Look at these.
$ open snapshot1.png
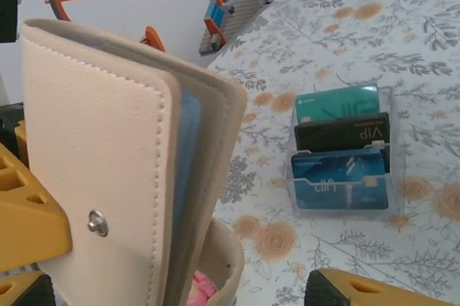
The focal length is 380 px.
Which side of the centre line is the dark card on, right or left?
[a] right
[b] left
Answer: a
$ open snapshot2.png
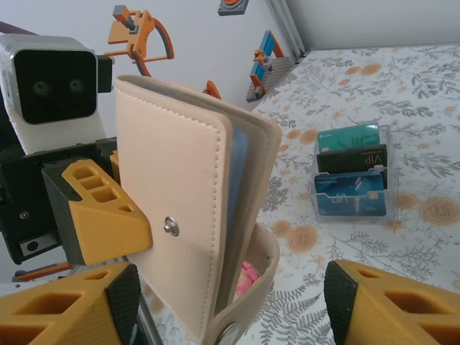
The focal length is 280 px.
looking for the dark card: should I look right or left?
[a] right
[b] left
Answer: a
